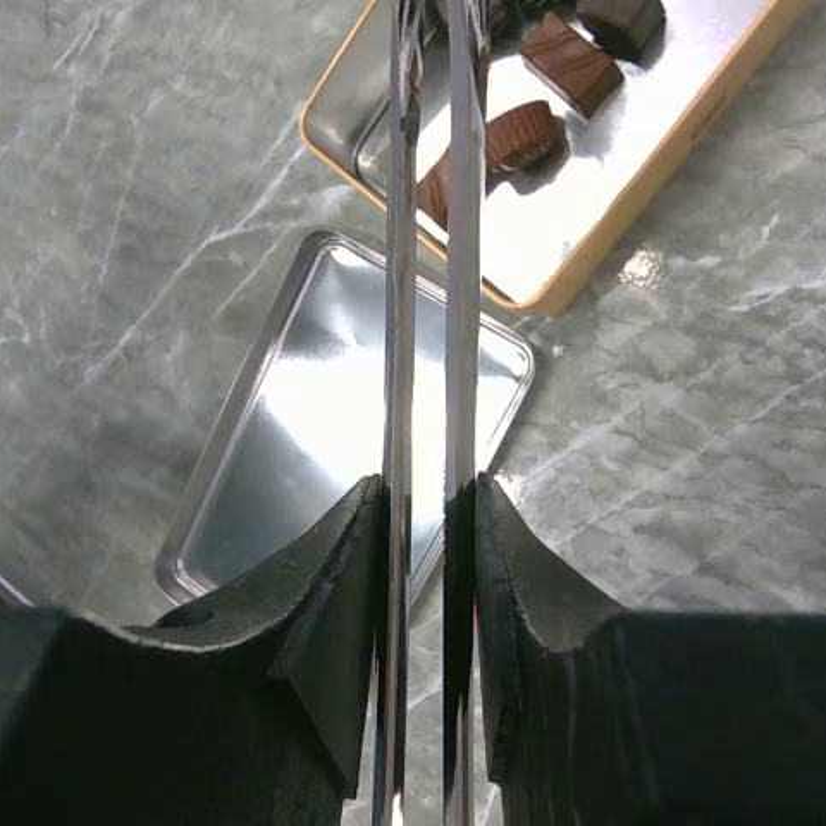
How far away from the viewer does the chocolate seen at [582, 73] sit (centimeters)?
24.5
Judging by the image, how wide do you think the chocolate seen at [582, 73] is (centimeters)?
1.9
From end to end, how long is the chocolate seen at [582, 73] (centimeters)?
3.6
